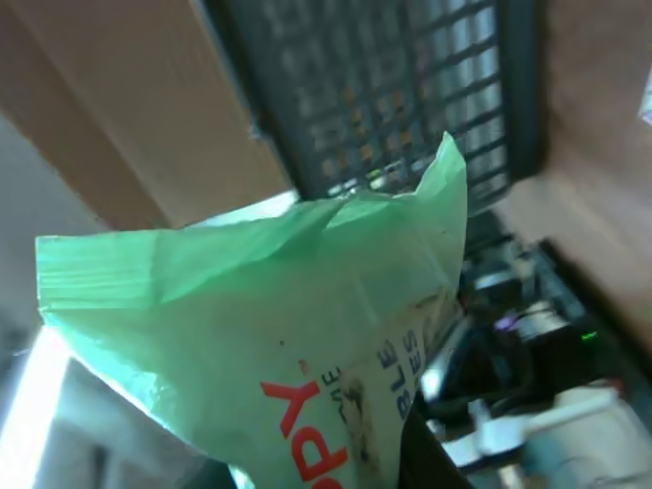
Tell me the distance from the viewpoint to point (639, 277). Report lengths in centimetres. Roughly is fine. 39
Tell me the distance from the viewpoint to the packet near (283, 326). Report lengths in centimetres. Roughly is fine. 7
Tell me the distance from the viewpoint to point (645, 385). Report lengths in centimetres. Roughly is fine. 40
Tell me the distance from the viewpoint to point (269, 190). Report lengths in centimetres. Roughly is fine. 98
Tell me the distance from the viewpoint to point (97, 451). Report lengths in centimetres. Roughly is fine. 221
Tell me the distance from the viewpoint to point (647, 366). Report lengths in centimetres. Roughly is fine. 41
